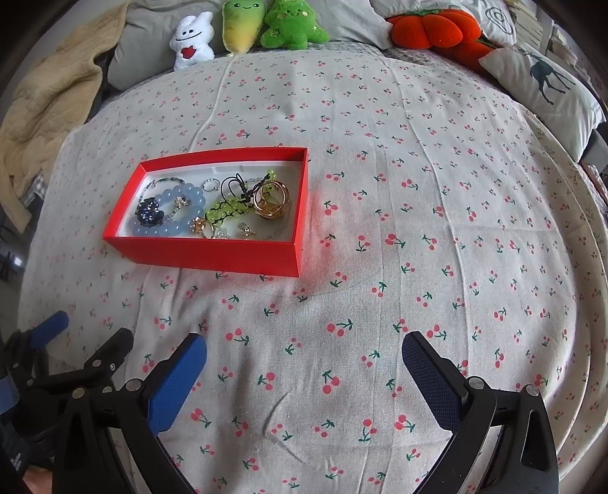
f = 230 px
camera depth of the red box at pixel (213,254) (cm):
16
camera depth of pixel (485,194) (cm):
21
camera-to-pixel (473,238) distance (cm):
19
